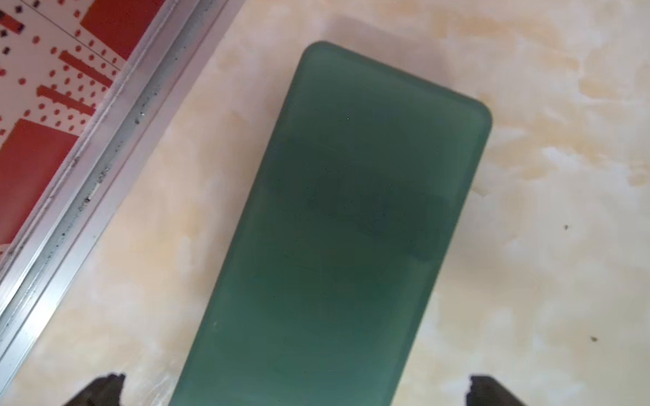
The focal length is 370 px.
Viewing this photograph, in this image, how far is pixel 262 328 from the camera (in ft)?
0.40

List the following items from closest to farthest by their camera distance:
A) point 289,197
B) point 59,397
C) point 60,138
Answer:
point 289,197, point 59,397, point 60,138

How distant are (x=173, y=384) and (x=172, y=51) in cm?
15.9

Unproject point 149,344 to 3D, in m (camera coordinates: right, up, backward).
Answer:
(-0.072, -0.054, -0.147)

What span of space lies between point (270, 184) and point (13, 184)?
143 millimetres

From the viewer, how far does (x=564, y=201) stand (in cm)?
15.3

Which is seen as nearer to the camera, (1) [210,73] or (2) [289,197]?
(2) [289,197]

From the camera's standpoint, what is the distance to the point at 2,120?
14.5 cm

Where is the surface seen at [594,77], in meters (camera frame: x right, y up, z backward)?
(0.104, 0.046, -0.154)

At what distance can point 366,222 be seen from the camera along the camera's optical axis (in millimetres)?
125

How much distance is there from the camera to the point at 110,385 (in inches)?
3.58

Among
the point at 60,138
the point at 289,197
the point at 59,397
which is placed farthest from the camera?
the point at 60,138

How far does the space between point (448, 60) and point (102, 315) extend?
17.2 cm

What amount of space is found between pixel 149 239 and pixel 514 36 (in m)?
0.17

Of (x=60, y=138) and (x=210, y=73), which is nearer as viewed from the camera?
(x=210, y=73)

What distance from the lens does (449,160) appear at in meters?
0.13

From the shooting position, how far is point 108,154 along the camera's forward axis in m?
0.20

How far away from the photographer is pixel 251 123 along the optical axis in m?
0.15

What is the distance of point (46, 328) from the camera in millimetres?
146

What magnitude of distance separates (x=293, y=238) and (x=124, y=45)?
0.480ft

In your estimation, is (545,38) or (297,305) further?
(545,38)

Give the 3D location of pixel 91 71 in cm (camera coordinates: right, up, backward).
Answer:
(-11.8, 6.3, -17.4)

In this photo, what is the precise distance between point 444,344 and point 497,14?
4.89 inches
